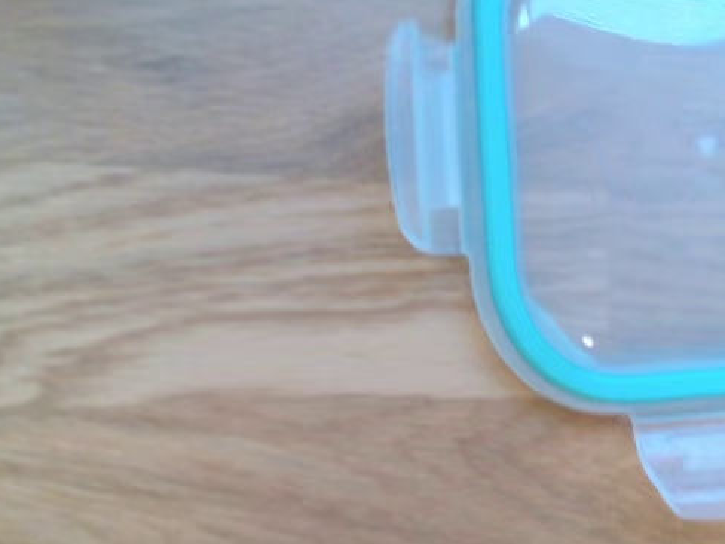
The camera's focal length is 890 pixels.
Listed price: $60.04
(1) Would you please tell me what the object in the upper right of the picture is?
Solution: It is a clear plastic container lid with a turquoise seal.
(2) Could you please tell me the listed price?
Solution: The listed price is $60.04.
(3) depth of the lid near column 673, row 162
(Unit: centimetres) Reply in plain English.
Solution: Approximately 23.2 cm.
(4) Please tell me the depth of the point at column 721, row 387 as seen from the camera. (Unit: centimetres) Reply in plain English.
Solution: The camera is 22.1 cm from the point at column 721, row 387.
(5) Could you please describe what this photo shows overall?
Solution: The photo is a slightly blurry view of a wooden surface. A clear plastic food container lid with a turquoise seal and clip-style flaps is partly visible at the right, cut off by the edges of the picture.
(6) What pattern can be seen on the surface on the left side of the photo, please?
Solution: Wavy wood grain
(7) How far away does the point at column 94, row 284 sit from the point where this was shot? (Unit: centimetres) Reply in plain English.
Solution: Roughly 19.7 cm from the viewpoint.
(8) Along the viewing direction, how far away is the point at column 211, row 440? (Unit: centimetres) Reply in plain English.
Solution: The depth is 20.1 cm.
